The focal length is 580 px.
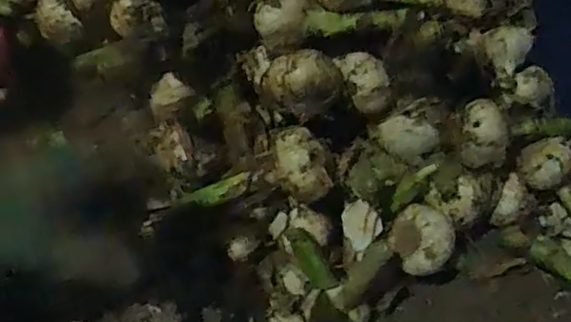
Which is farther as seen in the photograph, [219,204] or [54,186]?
[219,204]

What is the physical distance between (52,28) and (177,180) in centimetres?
17.1

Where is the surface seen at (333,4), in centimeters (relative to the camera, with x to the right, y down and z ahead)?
(3.3, -10.7, 39.6)

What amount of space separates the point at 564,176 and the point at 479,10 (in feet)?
0.65

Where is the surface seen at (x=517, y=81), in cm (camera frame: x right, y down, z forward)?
(20.1, -6.9, 49.6)

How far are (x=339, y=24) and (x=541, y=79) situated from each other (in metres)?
0.21

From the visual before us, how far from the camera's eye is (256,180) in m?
0.49

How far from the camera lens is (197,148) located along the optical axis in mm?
519

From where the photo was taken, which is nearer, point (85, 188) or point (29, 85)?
point (85, 188)

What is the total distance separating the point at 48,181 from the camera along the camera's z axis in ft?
1.03

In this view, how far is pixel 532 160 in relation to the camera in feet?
1.57

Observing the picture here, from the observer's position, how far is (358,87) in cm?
42.7

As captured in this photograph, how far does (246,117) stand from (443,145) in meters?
0.16

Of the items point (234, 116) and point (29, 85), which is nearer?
point (234, 116)

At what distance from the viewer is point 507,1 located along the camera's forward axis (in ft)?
1.64

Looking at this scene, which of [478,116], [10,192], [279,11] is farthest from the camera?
[478,116]

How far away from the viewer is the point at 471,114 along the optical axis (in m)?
0.44

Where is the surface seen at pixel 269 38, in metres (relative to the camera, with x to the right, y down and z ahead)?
(-0.011, -0.085, 0.404)

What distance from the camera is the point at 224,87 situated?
1.581ft

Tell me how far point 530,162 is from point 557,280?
118 mm

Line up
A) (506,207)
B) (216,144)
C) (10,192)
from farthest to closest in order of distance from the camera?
1. (216,144)
2. (506,207)
3. (10,192)

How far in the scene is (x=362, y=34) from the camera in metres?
0.43

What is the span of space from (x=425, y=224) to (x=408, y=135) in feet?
0.23
